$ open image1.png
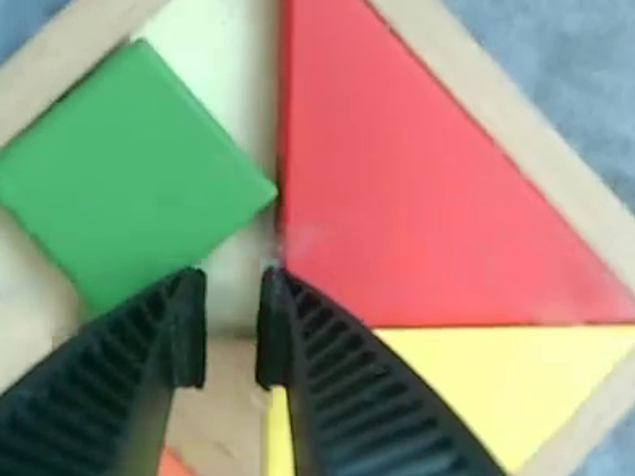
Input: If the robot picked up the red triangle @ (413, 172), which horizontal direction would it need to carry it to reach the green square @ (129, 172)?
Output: left
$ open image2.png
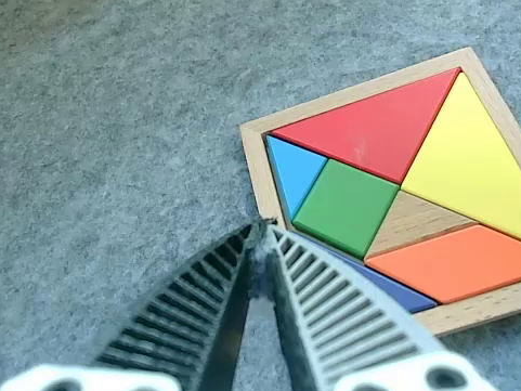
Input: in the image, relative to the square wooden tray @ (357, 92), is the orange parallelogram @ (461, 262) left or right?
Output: right
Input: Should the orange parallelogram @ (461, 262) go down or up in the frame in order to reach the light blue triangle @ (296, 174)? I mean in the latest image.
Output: up
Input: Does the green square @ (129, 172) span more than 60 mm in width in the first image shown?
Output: No.
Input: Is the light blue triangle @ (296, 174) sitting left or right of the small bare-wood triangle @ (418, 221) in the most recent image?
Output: left
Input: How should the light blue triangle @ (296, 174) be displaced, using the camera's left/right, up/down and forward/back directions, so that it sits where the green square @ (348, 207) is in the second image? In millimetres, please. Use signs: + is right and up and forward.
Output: [+22, -13, -15]
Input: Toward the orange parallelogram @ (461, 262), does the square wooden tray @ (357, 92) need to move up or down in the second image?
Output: down
